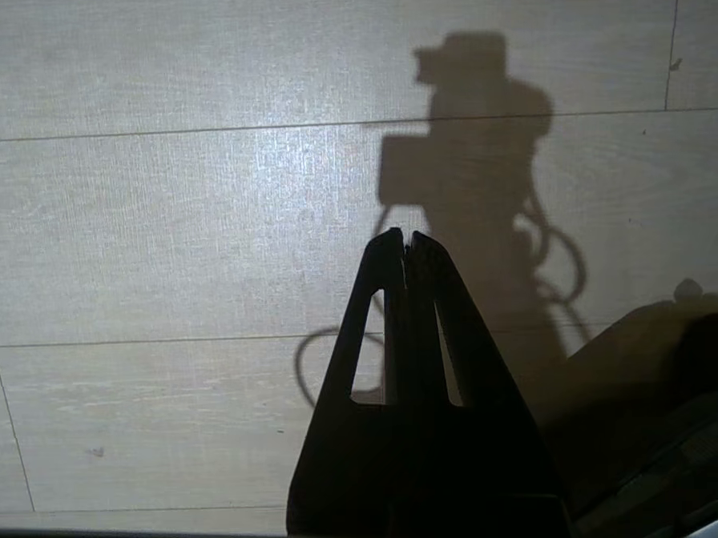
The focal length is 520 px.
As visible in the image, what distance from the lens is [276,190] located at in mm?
466

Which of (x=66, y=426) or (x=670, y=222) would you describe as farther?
(x=66, y=426)

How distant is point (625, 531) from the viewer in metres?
0.300

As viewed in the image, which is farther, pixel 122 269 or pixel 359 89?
pixel 122 269

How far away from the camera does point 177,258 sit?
1.591 ft

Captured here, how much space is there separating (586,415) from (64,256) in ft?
1.747

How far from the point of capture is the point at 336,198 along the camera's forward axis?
46.8 centimetres

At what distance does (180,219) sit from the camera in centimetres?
47.5

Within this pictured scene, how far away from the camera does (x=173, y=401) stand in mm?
526

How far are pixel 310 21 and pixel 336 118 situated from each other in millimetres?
80

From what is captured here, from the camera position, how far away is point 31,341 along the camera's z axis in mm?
511

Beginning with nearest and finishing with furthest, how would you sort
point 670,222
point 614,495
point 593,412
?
point 614,495
point 670,222
point 593,412

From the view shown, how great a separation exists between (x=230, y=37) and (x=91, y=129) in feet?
0.482

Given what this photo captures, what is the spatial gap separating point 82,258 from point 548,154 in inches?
17.13

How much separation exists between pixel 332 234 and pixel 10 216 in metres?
0.299

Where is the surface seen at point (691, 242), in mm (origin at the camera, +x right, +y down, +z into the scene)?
(306, -24, 476)

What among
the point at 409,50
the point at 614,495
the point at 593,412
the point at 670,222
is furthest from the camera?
the point at 593,412

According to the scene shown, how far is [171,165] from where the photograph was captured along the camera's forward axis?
1.513 ft

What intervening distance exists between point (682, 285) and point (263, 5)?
0.452 meters

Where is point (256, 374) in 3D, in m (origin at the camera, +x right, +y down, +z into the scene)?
(-0.102, 0.104, 0.516)

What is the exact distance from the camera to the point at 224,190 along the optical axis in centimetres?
46.7

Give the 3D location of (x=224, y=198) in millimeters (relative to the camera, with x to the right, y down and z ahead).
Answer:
(-120, -64, 469)

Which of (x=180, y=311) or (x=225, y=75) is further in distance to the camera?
(x=180, y=311)
